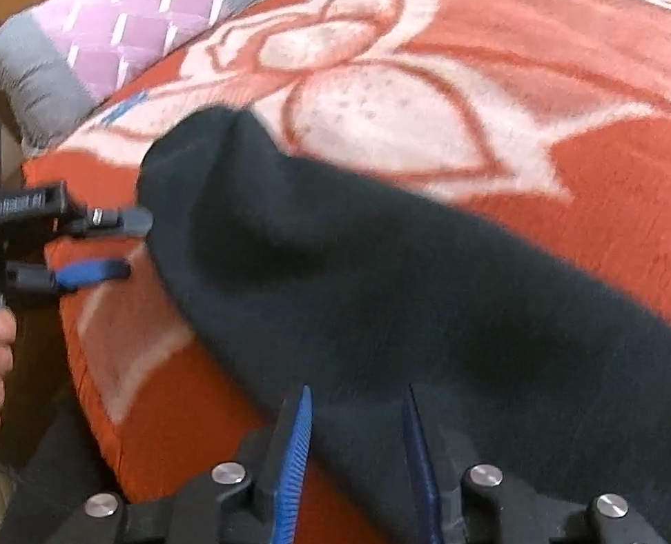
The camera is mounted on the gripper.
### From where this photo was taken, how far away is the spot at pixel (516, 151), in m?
0.26 metres

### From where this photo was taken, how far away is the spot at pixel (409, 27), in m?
0.43 metres

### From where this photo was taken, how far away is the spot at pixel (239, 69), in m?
0.52 metres

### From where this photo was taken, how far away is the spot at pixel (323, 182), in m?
0.25 metres

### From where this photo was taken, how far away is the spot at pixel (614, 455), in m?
0.12 metres

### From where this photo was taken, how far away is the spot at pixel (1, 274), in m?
0.22 metres

